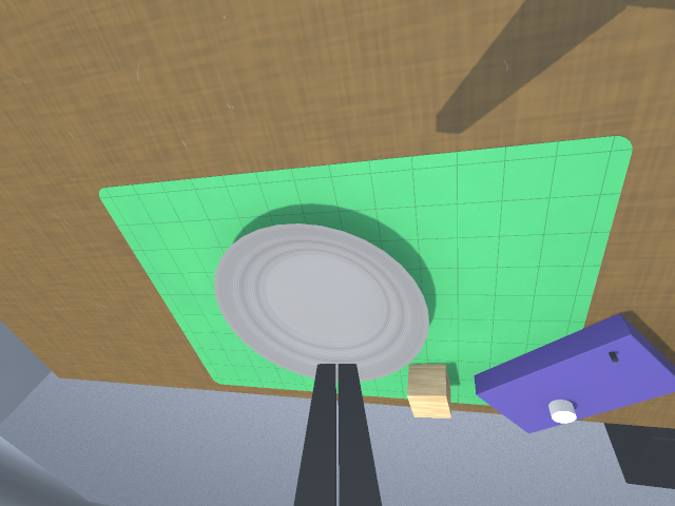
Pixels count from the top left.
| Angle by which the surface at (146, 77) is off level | 0 deg |
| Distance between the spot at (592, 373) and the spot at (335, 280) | 21.9 centimeters |
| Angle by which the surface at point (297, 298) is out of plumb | 90 deg |
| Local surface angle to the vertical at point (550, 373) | 89 deg |
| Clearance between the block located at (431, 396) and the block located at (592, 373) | 2.4 centimeters |
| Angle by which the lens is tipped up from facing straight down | 39 deg |
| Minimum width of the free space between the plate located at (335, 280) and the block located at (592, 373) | 7.2 centimeters |
